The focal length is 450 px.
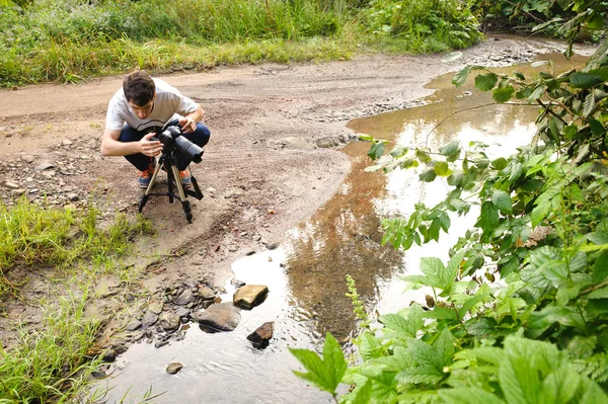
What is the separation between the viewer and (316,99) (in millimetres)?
6500

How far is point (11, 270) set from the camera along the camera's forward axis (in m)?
3.03

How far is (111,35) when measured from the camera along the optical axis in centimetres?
769

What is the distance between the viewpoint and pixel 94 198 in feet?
13.0

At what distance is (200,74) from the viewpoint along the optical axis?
23.5ft

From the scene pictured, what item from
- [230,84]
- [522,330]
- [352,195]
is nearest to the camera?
[522,330]

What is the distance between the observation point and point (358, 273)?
3.10 meters

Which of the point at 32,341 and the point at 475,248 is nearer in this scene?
the point at 475,248

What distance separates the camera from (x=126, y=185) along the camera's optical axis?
4219 mm

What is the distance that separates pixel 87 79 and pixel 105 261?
14.9 ft

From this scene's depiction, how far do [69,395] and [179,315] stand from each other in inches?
28.8

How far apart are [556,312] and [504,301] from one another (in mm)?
312

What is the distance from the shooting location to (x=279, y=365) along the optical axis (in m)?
2.48

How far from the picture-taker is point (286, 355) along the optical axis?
253 centimetres

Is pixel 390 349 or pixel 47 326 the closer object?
pixel 390 349

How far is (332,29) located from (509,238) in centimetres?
811

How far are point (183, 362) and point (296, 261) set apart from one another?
1.10 m

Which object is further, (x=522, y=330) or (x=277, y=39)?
(x=277, y=39)

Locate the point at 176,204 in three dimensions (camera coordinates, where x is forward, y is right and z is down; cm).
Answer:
(393, -111, 2)

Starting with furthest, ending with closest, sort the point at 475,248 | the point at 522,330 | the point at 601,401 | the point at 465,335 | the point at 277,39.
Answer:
1. the point at 277,39
2. the point at 475,248
3. the point at 465,335
4. the point at 522,330
5. the point at 601,401

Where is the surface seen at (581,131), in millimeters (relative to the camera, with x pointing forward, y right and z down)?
(1677, 1033, -264)

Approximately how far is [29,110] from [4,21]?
2975 mm

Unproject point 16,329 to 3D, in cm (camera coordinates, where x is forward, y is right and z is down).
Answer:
(265, -169, 75)
